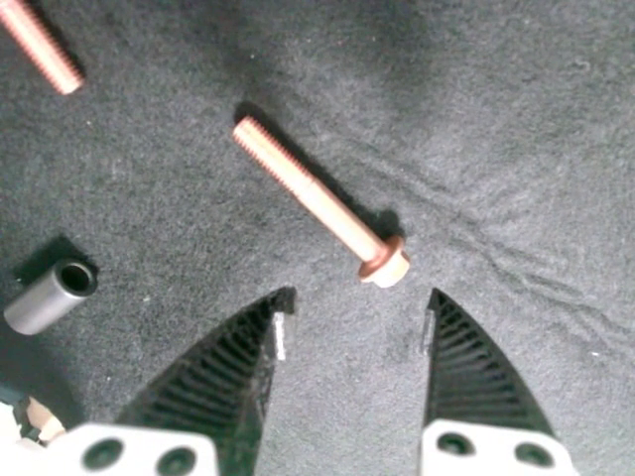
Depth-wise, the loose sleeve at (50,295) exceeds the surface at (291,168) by 3 cm.
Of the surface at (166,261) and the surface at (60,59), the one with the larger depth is the surface at (166,261).
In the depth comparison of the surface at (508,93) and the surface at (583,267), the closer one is the surface at (508,93).
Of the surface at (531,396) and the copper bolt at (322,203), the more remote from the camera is the copper bolt at (322,203).
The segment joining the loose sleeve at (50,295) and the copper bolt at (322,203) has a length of 12 cm.
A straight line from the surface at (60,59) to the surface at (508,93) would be 14 cm long.
